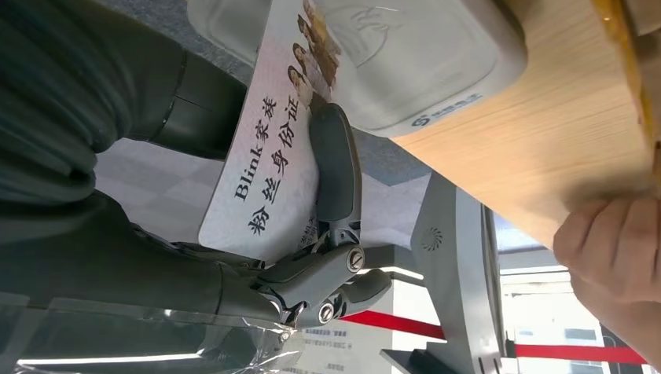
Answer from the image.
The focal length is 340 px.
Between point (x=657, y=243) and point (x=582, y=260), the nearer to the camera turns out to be point (x=657, y=243).
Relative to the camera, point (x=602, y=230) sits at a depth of 27 cm.
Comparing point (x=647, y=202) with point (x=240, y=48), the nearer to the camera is point (x=240, y=48).
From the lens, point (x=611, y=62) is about 16 cm away.
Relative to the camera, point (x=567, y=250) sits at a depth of 30 cm.
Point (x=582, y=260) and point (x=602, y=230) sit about 3 cm from each other.
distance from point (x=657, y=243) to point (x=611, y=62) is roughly 17 cm
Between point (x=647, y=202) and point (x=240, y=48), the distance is 32 cm.
